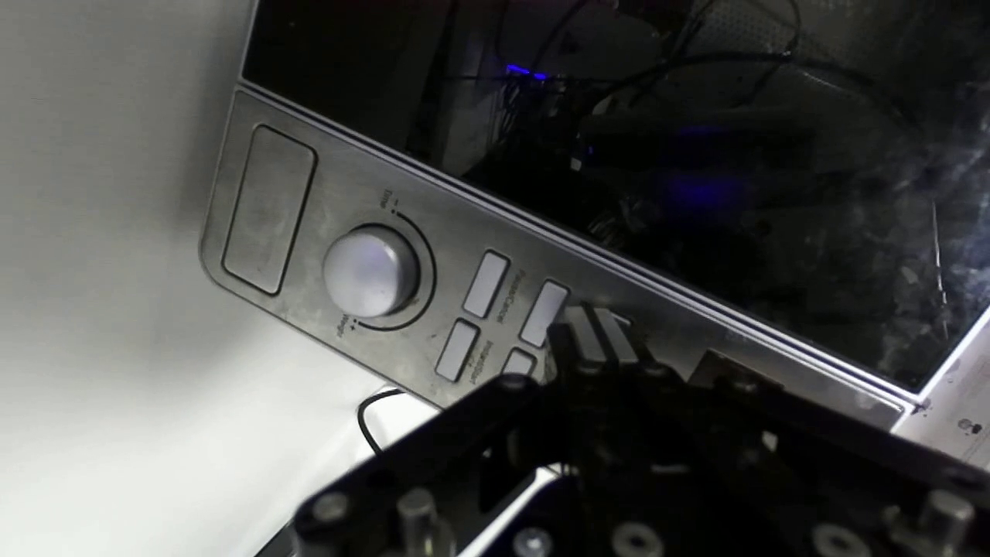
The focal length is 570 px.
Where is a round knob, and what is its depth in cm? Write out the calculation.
Pixel: (369, 270)
Endpoints: (325, 287), (417, 256)
Size in pixels = √((417 - 325)² + (287 - 256)²) = 97 px
Physical size ≈ 3.3 cm
Depth = focal length · physical size / size in pixels = 570 · 3.3 / 97 = 19.4 cm
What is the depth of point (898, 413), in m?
0.160
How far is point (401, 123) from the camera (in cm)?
18.7
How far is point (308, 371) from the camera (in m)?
0.446
